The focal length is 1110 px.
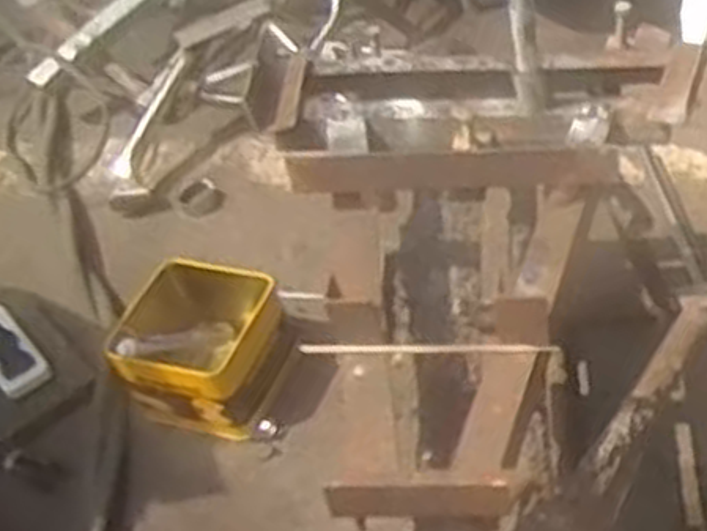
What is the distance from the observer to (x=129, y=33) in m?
1.368

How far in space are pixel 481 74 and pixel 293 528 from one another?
1.305 feet

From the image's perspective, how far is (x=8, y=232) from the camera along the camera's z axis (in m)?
1.255

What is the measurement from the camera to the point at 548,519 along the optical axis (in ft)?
1.934

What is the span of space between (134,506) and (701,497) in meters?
0.472

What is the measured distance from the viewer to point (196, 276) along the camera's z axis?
1.050 metres

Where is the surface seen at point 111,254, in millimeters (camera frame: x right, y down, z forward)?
(-230, -7, 1186)

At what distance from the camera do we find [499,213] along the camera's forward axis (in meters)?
0.755

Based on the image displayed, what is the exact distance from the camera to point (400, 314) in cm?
72.6

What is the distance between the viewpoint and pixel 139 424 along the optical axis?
1.002 m

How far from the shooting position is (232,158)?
125.1 cm

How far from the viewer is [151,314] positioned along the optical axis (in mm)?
1045

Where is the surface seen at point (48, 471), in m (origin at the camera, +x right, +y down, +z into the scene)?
(-0.253, 0.180, 1.020)

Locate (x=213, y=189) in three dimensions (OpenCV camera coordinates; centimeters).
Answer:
(-13.6, -7.5, 121.8)

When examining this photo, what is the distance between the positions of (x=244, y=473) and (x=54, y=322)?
277mm
